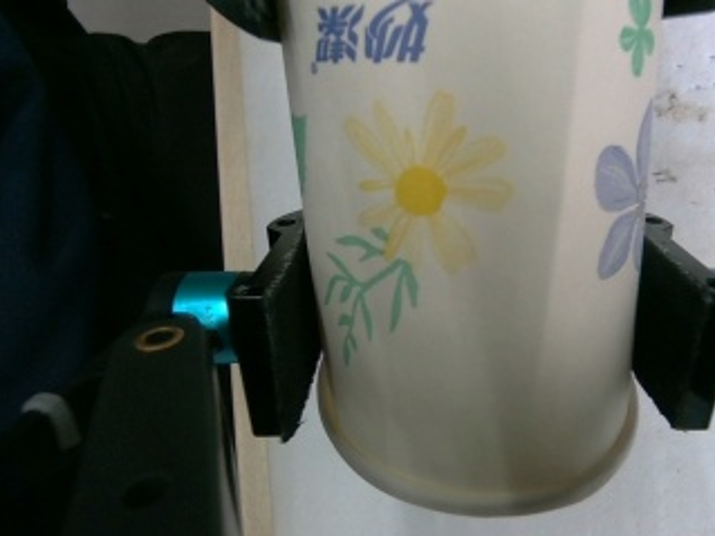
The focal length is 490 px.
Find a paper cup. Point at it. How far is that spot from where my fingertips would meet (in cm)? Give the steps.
Where the fingertips would meet: pixel (463, 297), depth ≈ 11.2 cm
Paper cup: pixel (469, 102), depth ≈ 6.6 cm
Ahead = object depth − fingertip depth = 6.6 − 11.2 = -4.6 cm
Right of the fingertips ≈ -0.3 cm
Down from the fingertips ≈ -2.9 cm
Straight-line distance = √(ahead² + right² + down²) = √((-4.6)² + (-0.3)² + (-2.9)²) = 5.4 cm
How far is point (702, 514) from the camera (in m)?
0.165
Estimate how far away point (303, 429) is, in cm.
17.3
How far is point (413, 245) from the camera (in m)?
0.073
